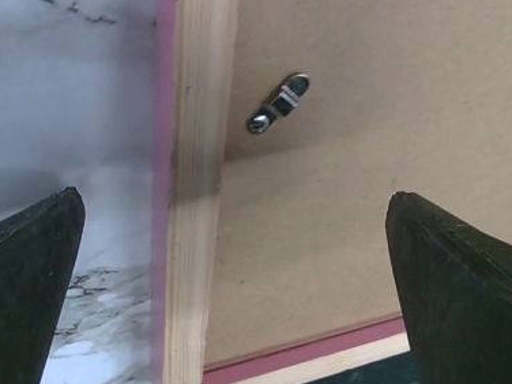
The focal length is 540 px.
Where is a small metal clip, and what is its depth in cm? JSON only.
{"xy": [285, 98], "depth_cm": 15.9}
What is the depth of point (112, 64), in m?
0.143
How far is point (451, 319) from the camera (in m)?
0.102
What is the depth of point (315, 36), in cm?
15.6
